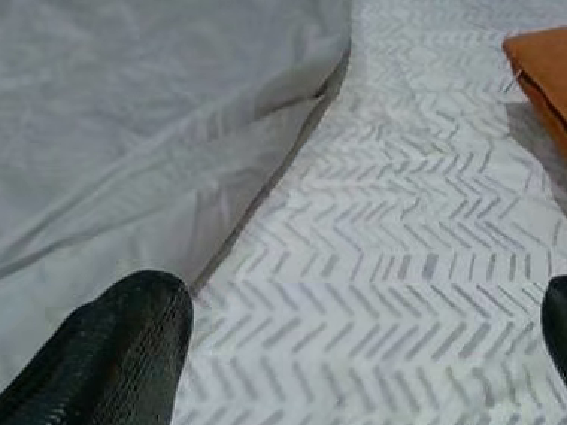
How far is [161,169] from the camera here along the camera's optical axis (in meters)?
0.477

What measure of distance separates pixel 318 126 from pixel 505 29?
35.3 cm

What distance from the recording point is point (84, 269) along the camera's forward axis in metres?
0.388

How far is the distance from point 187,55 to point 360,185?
0.306 metres

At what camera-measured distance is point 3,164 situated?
554 mm

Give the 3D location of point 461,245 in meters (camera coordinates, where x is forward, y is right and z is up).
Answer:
(0.465, 0.140, -0.026)

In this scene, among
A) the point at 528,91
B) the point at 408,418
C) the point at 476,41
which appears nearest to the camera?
the point at 408,418

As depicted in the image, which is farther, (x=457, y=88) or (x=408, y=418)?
(x=457, y=88)

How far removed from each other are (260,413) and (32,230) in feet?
0.656

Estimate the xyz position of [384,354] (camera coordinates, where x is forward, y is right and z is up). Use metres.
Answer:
(0.385, 0.066, -0.093)

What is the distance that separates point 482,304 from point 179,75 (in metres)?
0.435

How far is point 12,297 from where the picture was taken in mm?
369

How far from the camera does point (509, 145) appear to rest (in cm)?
57.9

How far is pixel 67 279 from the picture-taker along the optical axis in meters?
0.380

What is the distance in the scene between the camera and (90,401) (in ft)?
0.214

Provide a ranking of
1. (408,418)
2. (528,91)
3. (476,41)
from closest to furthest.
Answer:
1. (408,418)
2. (528,91)
3. (476,41)

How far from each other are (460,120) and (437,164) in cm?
9.5

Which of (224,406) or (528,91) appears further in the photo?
(528,91)

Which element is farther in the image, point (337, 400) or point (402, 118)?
point (402, 118)

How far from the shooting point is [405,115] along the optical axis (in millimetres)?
644

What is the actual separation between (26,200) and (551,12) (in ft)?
2.433

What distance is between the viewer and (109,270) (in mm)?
386

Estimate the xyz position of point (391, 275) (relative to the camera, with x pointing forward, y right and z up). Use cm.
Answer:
(44.2, 8.1, -4.7)
